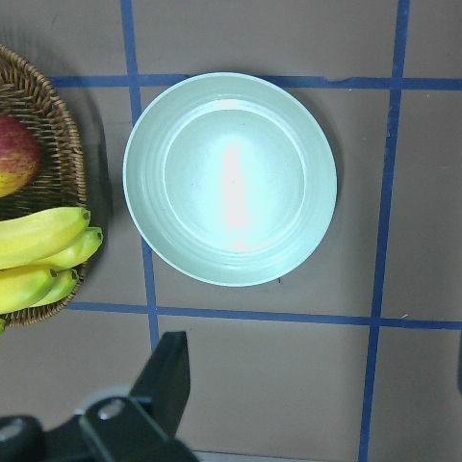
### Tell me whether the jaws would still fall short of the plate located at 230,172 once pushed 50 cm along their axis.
no

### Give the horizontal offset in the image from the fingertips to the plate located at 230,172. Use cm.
7.5 cm to the left to line up with the plate located at 230,172.

